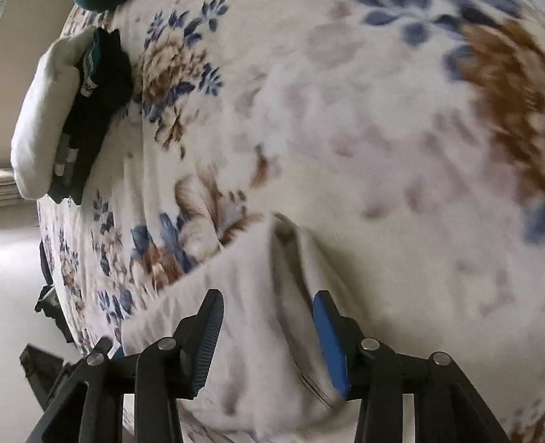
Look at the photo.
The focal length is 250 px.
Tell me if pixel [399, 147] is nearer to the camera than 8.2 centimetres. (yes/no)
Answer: no
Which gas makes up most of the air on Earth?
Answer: Nitrogen
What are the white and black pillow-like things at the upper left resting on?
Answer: The flower-patterned fabric
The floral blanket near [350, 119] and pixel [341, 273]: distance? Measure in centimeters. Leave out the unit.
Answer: 10.7
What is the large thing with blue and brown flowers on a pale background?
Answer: Floral bedding
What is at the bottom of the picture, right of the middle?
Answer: It is a black gripper finger with a bluish tip.
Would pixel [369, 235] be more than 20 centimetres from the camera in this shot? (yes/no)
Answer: no
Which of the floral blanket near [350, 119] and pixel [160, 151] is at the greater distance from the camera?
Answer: pixel [160, 151]
